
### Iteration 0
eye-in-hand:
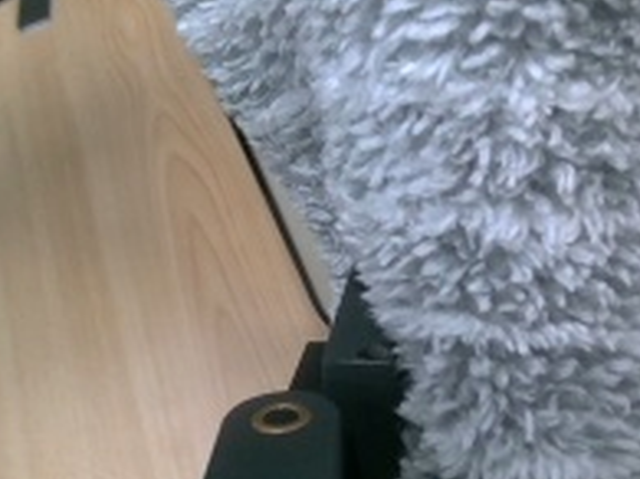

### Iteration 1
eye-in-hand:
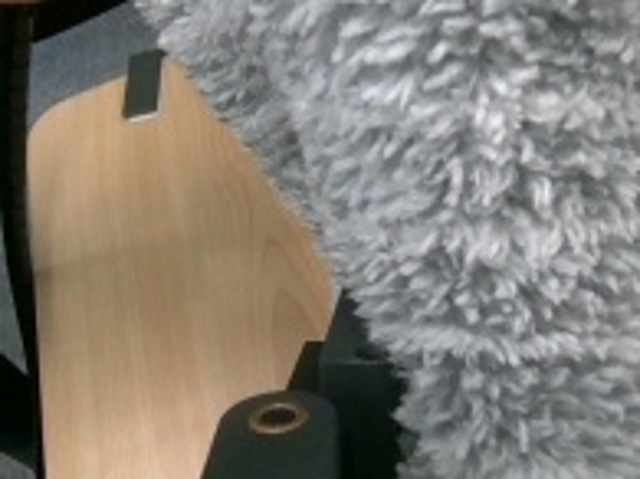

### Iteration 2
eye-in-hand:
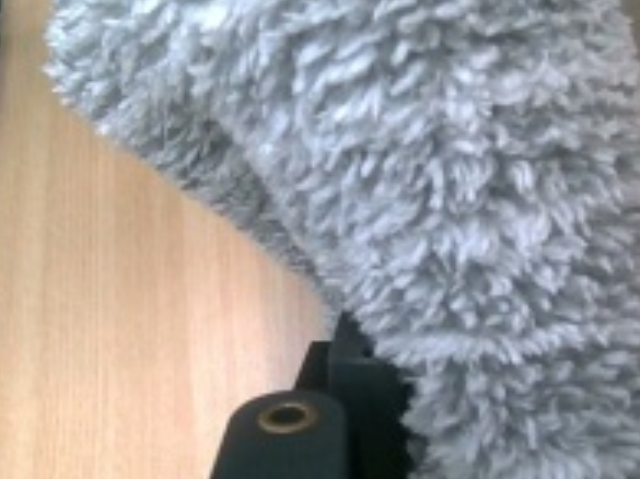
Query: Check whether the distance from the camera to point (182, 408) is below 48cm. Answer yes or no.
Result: Yes.
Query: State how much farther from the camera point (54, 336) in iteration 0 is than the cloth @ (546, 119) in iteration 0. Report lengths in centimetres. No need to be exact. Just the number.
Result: 28
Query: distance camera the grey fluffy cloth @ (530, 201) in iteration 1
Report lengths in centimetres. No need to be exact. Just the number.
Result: 7
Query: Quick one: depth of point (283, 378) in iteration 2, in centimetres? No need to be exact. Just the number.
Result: 20
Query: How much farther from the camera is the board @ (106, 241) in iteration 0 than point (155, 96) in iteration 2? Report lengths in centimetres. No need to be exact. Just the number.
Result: 27
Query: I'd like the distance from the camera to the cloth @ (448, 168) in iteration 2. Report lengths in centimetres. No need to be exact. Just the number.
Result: 7
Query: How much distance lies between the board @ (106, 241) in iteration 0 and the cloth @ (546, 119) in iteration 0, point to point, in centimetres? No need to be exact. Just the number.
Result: 31
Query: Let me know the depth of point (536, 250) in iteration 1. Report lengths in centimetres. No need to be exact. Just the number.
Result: 7
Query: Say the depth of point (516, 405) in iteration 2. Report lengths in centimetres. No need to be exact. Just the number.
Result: 7
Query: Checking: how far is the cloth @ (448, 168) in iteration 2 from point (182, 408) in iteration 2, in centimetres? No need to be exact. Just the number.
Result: 16
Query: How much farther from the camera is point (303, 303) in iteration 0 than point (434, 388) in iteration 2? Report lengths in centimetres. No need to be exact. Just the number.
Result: 22
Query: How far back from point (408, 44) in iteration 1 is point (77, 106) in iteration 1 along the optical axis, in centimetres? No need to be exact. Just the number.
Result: 38
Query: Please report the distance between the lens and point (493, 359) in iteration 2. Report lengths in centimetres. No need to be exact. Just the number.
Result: 7
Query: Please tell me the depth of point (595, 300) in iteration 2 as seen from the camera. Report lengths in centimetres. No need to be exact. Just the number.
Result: 7
